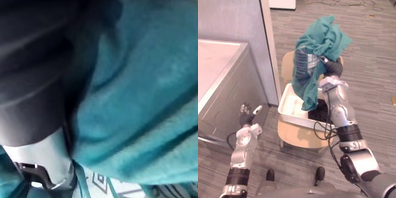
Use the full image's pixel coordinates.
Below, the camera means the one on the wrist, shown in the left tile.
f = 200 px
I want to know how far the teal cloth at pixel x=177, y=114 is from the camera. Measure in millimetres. 65 millimetres from the camera.
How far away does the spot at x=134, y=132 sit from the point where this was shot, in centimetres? Looks like 6.9 centimetres.
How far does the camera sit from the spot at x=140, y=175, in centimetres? Roughly 7.0 centimetres.
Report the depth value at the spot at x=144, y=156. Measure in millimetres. It's 69 millimetres away.
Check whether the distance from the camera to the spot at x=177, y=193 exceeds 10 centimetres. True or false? False
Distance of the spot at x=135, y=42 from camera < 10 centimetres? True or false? True
